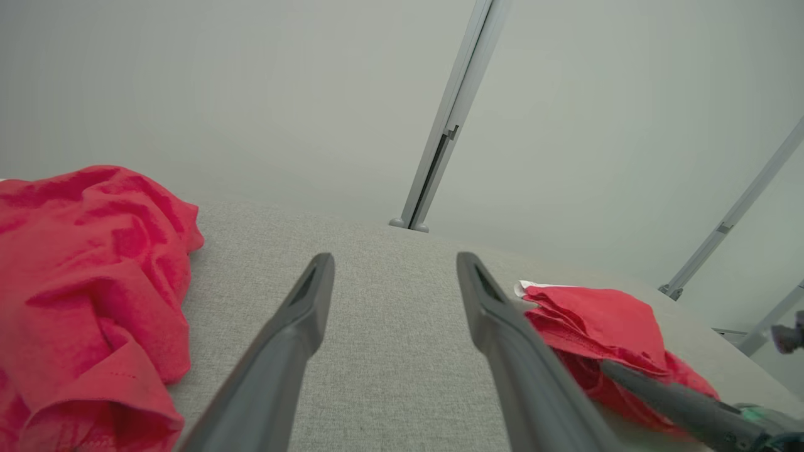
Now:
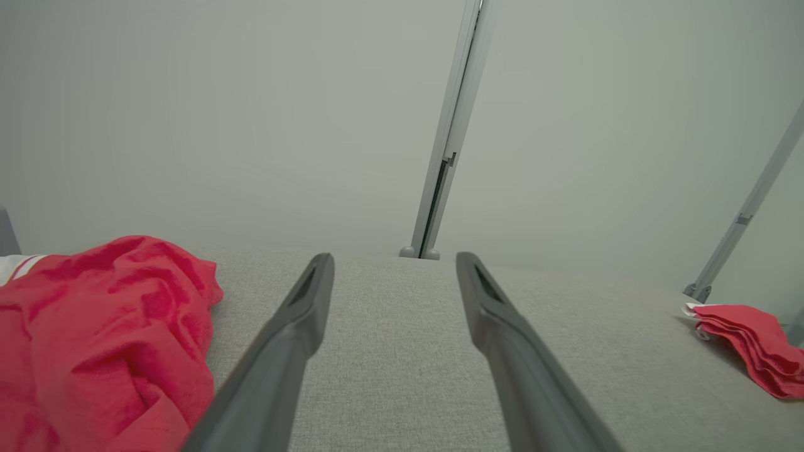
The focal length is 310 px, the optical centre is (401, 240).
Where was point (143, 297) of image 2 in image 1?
[114, 232]
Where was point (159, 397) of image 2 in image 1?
[127, 340]
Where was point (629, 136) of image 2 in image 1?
[631, 131]
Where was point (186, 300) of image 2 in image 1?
[162, 240]
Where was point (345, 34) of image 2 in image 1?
out of view
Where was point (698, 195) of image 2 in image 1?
[686, 199]
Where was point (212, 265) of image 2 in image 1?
[194, 208]
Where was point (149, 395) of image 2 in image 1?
[115, 337]
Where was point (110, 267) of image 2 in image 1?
[79, 198]
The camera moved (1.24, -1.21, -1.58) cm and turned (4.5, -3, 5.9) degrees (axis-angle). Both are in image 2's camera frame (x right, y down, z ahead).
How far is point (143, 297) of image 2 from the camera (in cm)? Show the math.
Match in image 1: (114, 232)
Lens distortion: too large to triangulate
Estimated depth ≈ 20.7 cm
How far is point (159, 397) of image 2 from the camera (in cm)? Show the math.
Match in image 1: (127, 340)
Lens distortion: too large to triangulate
Estimated depth ≈ 15.5 cm
